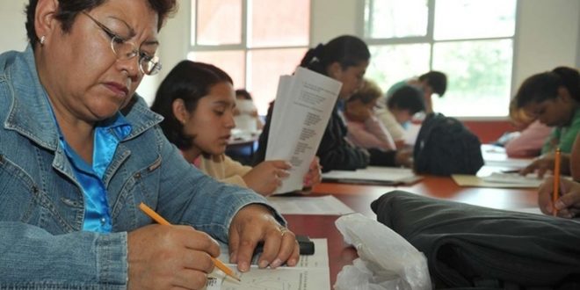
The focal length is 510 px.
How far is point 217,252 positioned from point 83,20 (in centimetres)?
43

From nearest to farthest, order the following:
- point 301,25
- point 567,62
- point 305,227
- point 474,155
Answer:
point 305,227, point 474,155, point 567,62, point 301,25

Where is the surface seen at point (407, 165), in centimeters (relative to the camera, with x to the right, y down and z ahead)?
(58, 10, 249)

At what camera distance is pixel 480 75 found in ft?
20.2

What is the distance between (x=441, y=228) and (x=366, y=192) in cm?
94

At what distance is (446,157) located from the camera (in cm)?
217

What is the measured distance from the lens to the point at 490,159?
3.07 meters

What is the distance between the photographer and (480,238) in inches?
23.0

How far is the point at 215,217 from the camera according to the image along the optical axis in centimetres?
97

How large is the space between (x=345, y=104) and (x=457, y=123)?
118 cm

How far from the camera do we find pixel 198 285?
0.62 m

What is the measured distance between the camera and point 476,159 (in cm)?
218

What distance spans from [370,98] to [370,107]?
59 millimetres

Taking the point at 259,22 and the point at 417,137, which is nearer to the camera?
the point at 417,137

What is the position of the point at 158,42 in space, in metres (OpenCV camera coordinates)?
(-0.24, -0.19, 0.92)

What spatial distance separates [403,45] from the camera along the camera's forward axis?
6.38 m

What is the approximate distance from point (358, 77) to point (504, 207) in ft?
3.44

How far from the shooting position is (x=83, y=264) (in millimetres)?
614

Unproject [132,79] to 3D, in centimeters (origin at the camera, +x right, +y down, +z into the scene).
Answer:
(-27, -11, 88)

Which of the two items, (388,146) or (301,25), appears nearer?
(388,146)

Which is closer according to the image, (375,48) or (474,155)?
(474,155)

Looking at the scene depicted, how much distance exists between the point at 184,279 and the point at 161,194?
1.58ft

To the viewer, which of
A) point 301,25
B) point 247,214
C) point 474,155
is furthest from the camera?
point 301,25
